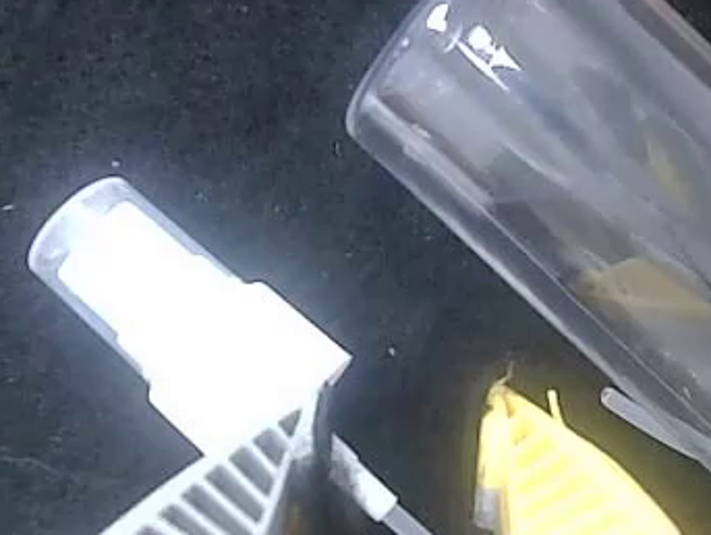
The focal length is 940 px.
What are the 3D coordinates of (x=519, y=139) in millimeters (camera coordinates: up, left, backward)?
(16, -21, -121)

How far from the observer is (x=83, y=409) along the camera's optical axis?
0.464 feet

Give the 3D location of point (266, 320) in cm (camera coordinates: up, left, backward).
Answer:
(-0.8, 1.3, -13.4)

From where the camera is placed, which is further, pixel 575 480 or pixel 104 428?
pixel 104 428

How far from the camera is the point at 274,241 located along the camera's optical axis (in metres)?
0.15

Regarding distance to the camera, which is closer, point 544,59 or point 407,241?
point 544,59

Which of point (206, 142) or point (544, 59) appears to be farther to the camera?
point (206, 142)

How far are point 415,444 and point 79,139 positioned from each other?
2.76 inches

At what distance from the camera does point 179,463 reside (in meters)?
0.14

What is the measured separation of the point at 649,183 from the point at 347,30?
0.198ft

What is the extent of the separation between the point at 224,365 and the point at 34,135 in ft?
0.16

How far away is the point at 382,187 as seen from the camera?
0.15 meters

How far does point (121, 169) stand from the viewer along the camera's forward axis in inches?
5.87

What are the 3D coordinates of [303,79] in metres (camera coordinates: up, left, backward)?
(0.030, 0.008, -0.154)

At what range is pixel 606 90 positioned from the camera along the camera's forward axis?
0.12m

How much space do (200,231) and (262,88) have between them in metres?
0.03

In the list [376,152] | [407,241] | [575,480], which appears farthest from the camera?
[407,241]

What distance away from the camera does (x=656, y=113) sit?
0.392 feet

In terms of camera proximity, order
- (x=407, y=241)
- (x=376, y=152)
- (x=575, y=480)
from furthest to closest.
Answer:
(x=407, y=241)
(x=376, y=152)
(x=575, y=480)

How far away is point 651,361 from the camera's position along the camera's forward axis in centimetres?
12.3

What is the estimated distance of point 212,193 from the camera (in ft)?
0.49

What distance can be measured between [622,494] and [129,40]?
0.10 meters
